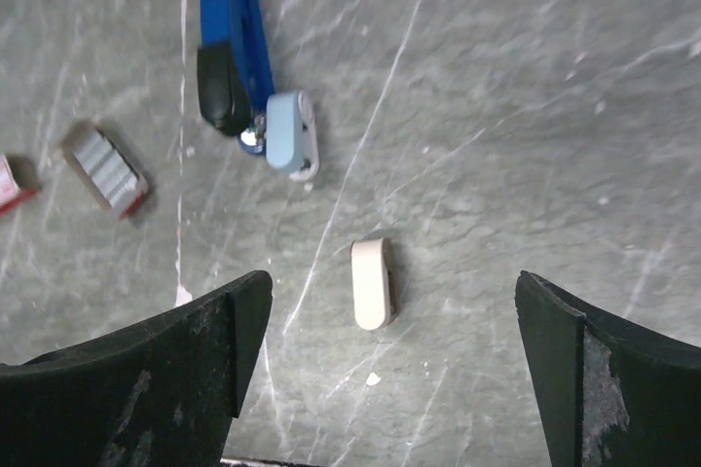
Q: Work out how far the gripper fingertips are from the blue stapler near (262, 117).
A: The blue stapler near (262, 117) is 24.2 cm away.
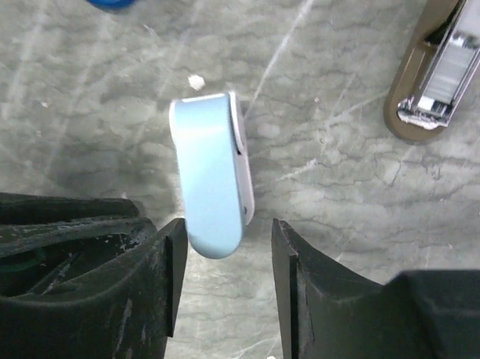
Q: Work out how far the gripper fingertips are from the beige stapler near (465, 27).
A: The beige stapler near (465, 27) is 12.0 cm away.
